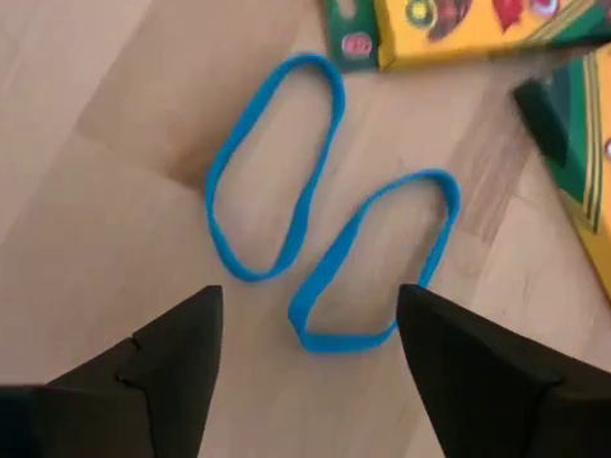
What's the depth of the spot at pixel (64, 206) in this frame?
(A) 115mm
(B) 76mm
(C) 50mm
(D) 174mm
(A) 115mm

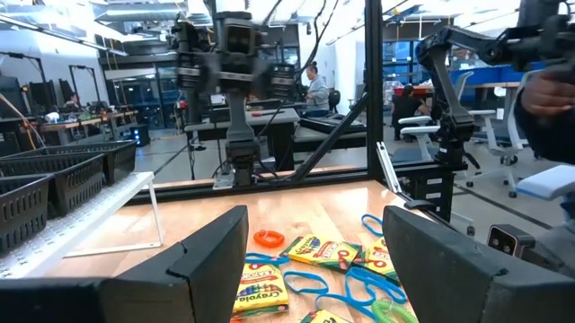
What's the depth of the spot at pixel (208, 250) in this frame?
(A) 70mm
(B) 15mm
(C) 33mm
(A) 70mm

